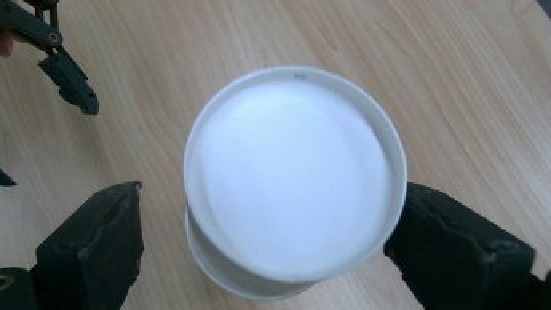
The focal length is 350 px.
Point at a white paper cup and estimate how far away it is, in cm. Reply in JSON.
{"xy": [296, 171], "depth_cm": 9.2}
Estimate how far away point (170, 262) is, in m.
0.257
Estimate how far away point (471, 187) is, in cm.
26.9
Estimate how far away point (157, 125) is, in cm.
28.4
